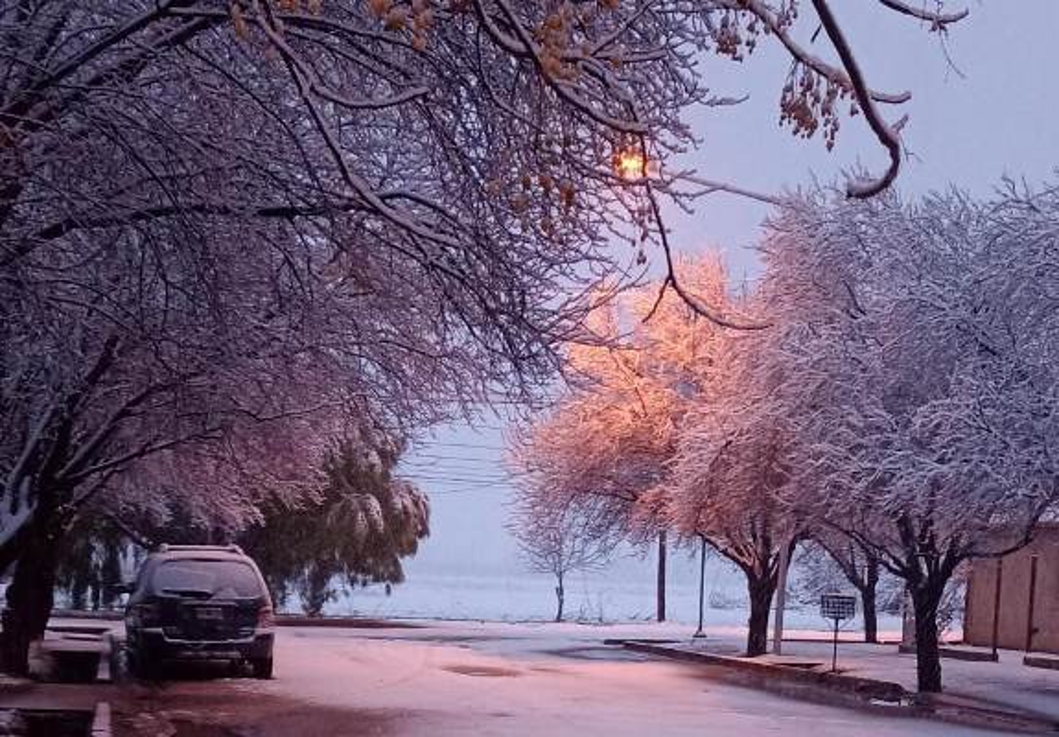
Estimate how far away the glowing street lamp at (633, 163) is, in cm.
741.0
